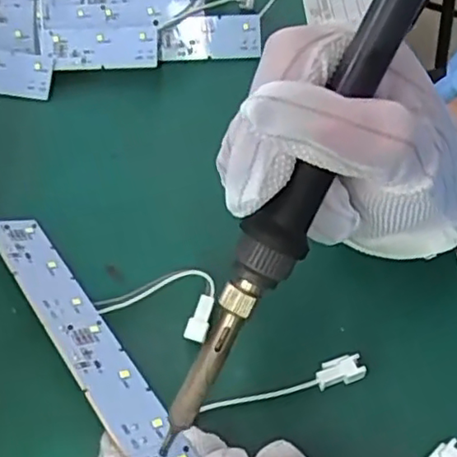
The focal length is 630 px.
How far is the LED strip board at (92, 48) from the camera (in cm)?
35.5
